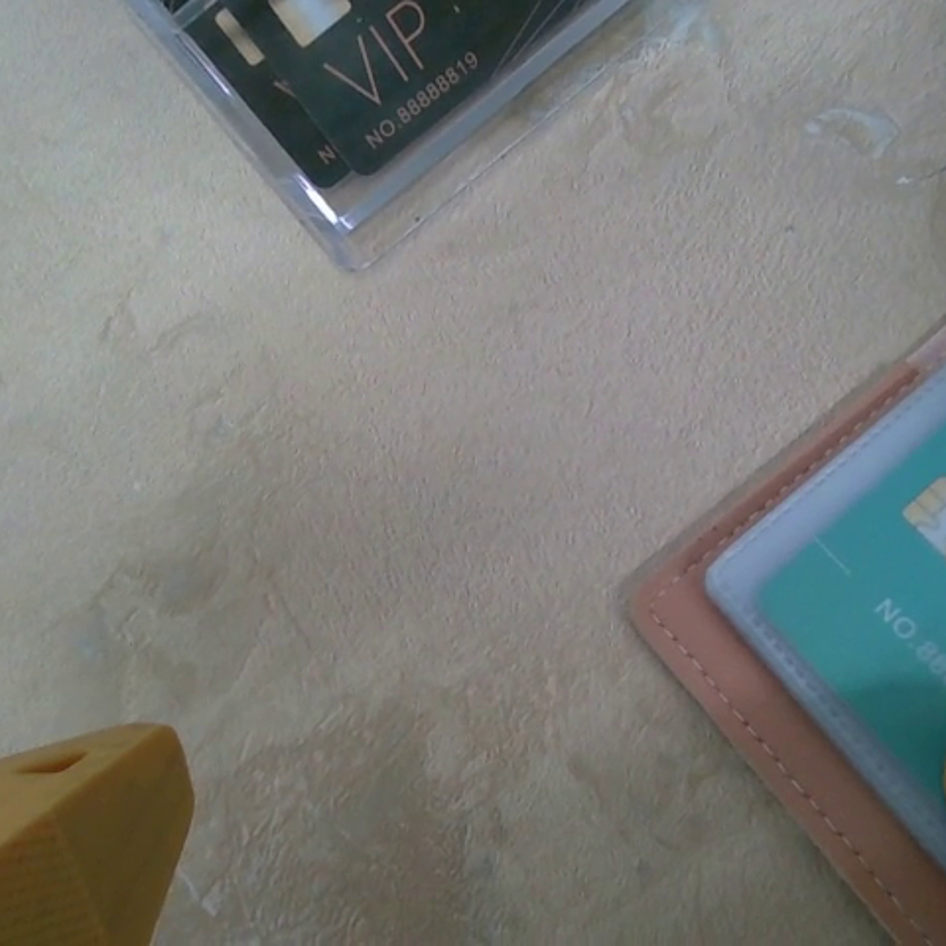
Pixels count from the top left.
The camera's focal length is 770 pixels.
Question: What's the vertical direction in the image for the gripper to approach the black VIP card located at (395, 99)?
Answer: Up.

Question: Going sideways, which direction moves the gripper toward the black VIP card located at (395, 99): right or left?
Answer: Left.

